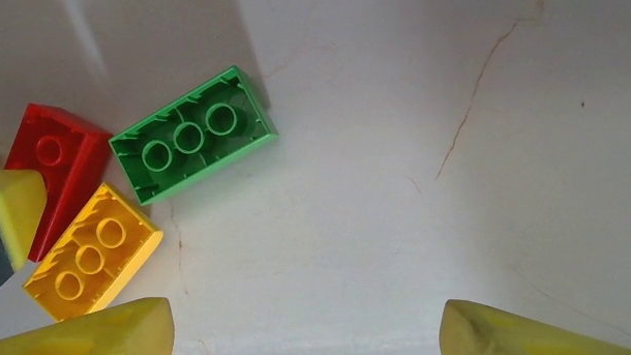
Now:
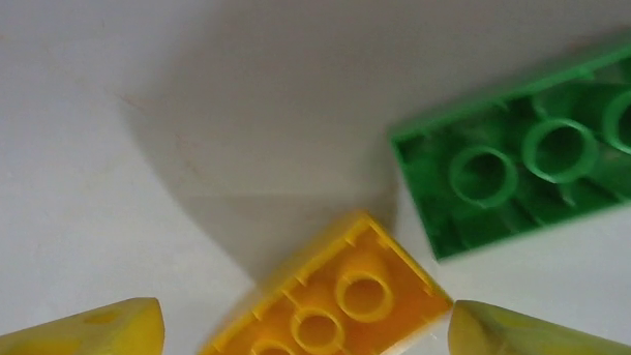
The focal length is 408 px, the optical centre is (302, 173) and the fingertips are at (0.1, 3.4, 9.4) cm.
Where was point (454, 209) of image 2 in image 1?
[149, 176]
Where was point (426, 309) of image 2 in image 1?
[141, 235]
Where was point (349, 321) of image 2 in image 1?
[105, 250]
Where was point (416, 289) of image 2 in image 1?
[135, 224]
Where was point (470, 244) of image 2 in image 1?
[154, 193]
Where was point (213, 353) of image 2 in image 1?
[33, 285]
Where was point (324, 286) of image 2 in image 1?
[91, 231]
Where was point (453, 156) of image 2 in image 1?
[143, 147]
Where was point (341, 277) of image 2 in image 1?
[98, 224]
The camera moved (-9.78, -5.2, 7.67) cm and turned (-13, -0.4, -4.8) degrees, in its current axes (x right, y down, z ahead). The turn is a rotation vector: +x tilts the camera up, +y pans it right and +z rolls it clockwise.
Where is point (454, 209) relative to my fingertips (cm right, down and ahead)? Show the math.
Same point in image 1: (149, 176)
Lens distortion: small
With the camera's turn undone = (149, 176) rotated by (13, 0.4, 4.8) degrees = (152, 69)
Disparity in x = 152 - 454 = -302 px
Pixels from centre = 152 - 302 = -150 px
Depth = (focal length * move right - pixels from centre * move ahead) / disparity = (408 * (-9.78) - (-150) * 7.67) / (-302) = (-3990.24 - (-1150.5)) / (-302) = -2839.74 / (-302) = 9.4 cm
Right of the camera = (x - centre x) * depth / focal length = (454 - 302) * 9.4 / 408 = 3.5 cm
Down from the camera = (y - centre y) * depth / focal length = (209 - 173) * 9.4 / 408 = 0.8 cm
From the fingertips = (right, down, depth) - fingertips = (3.5, 0.8, 9.4) - (0.1, 3.4, 9.4) = (3.4, -2.6, 0.0) cm
Between the fingers? no
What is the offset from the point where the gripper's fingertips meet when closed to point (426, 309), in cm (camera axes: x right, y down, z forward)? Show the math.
Same point in image 1: (141, 235)
Lens distortion: small
With the camera's turn undone = (141, 235) rotated by (13, 0.4, 4.8) degrees = (144, 128)
Disparity in x = 144 - 426 = -282 px
Pixels from centre = 144 - 302 = -158 px
Depth = (focal length * move right - pixels from centre * move ahead) / disparity = (408 * (-9.78) - (-158) * 7.67) / (-282) = (-3990.24 - (-1211.86)) / (-282) = -2778.38 / (-282) = 9.9 cm
Right of the camera = (x - centre x) * depth / focal length = (426 - 302) * 9.9 / 408 = 3.0 cm
Down from the camera = (y - centre y) * depth / focal length = (309 - 173) * 9.9 / 408 = 3.3 cm
From the fingertips = (right, down, depth) - fingertips = (3.0, 3.3, 9.9) - (0.1, 3.4, 9.4) = (2.9, -0.1, 0.5) cm
Between the fingers? maybe
